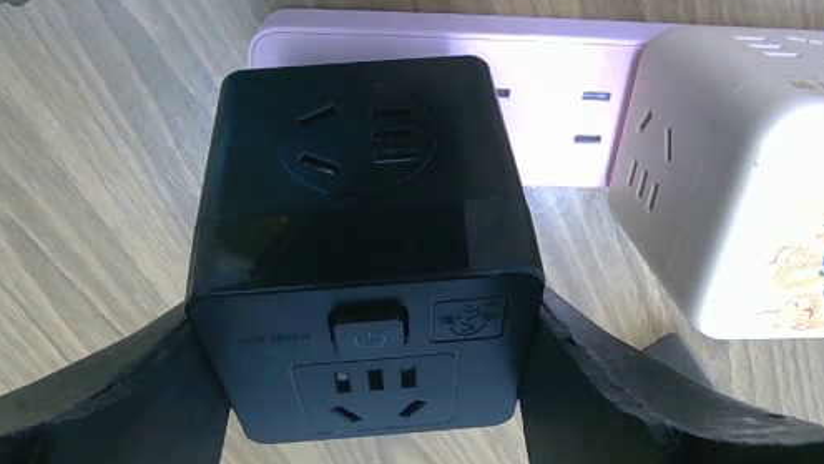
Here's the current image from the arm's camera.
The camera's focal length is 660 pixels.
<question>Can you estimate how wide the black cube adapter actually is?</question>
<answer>5.6 centimeters.</answer>
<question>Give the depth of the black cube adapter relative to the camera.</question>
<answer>10.4 centimeters.</answer>
